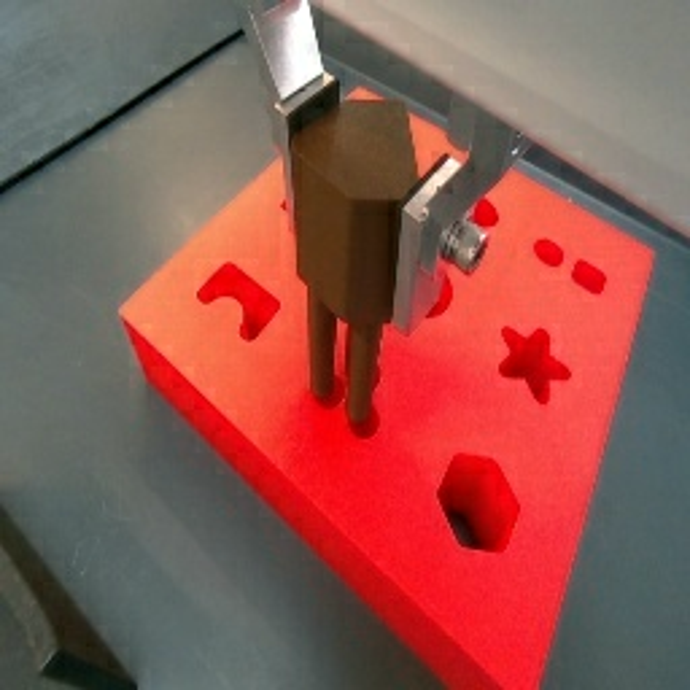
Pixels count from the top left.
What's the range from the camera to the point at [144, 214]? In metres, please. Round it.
0.32 metres
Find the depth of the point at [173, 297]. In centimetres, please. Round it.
22 centimetres
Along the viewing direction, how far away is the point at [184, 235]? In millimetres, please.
314 millimetres
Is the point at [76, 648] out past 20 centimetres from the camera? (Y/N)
N
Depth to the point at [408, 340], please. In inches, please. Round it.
9 inches
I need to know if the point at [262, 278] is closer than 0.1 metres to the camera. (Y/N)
N
